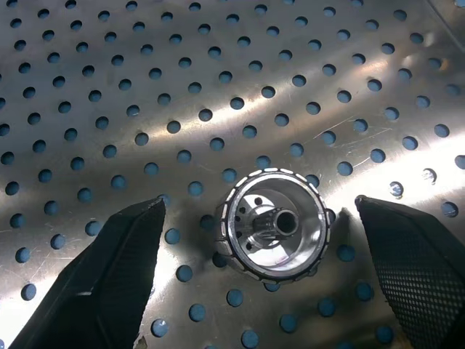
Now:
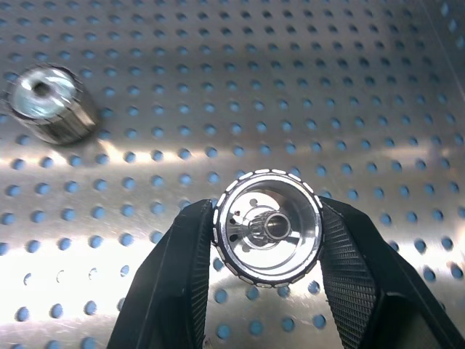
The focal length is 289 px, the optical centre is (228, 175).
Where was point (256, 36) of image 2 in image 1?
out of view
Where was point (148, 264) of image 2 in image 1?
on the gripper
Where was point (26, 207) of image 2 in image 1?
out of view
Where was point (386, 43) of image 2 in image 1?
out of view
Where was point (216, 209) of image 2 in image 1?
on the gripper
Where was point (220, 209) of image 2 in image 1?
on the gripper
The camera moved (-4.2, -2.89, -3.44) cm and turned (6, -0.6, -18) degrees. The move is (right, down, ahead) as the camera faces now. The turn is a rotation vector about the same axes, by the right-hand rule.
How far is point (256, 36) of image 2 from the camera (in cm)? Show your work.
Same point in image 1: out of view, so can't triangulate
Estimated depth ≈ 22.8 cm
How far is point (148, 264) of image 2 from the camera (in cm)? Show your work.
Same point in image 1: it moves with the camera, so can't triangulate
Estimated depth ≈ 7.0 cm
